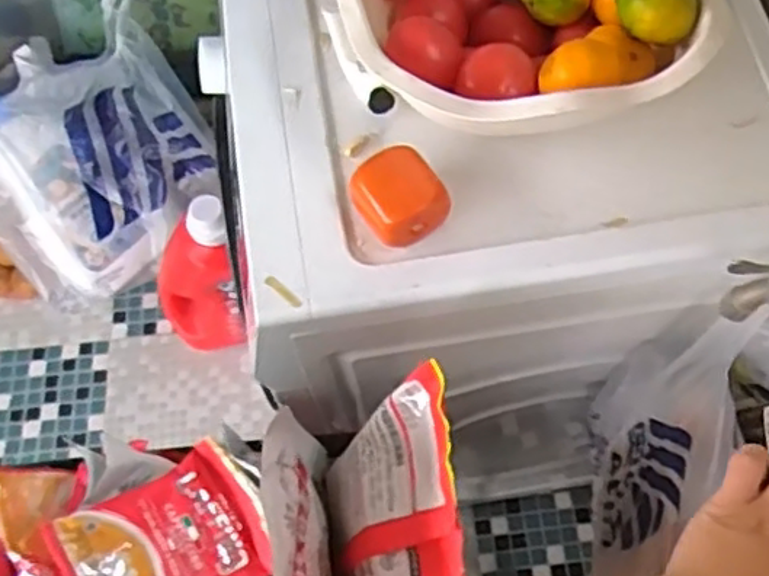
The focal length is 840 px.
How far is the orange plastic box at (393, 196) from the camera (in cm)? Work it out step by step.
Opposite edges: (370, 156), (429, 234)
Physical size ≈ 7.2 cm
Apparent size = √((429 - 370)² + (234 - 156)²) = 98 px
Depth = focal length × physical size / apparent size = 840 × 7.2 / 98 = 61.7 cm
